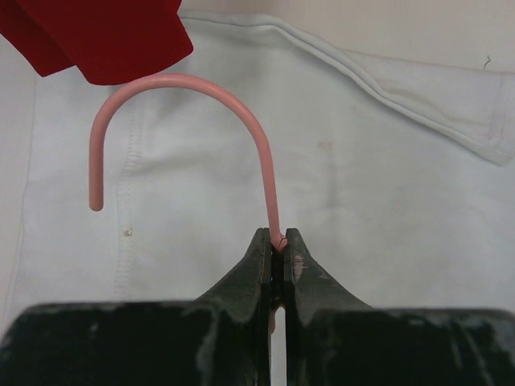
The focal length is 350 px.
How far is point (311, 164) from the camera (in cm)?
23.7
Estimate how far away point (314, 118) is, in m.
0.25
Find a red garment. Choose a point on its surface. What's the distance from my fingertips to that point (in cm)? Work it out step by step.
Where the fingertips would meet: at (279, 238), depth ≈ 14.9 cm
Red garment: at (121, 38), depth ≈ 15.3 cm
Ahead = object depth - fingertip depth = 15.3 - 14.9 = 0.4 cm
Right of the fingertips ≈ -7.0 cm
Down from the fingertips ≈ -8.8 cm
Straight-line distance = √(ahead² + right² + down²) = √(0.4² + (-7.0)² + (-8.8)²) = 11.3 cm
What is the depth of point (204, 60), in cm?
26.2
